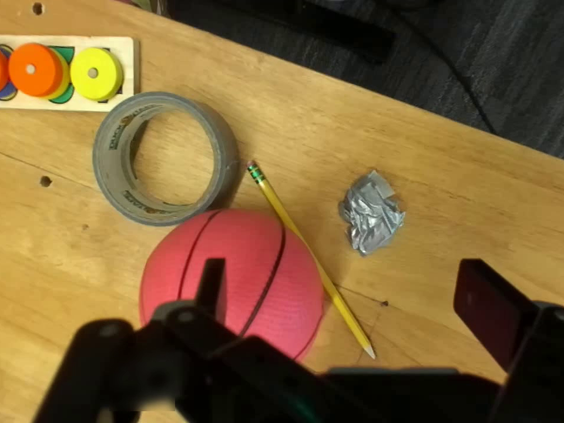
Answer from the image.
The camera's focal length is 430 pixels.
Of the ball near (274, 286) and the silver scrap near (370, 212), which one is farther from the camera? the silver scrap
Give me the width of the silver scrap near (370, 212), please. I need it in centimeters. ~3.7 cm
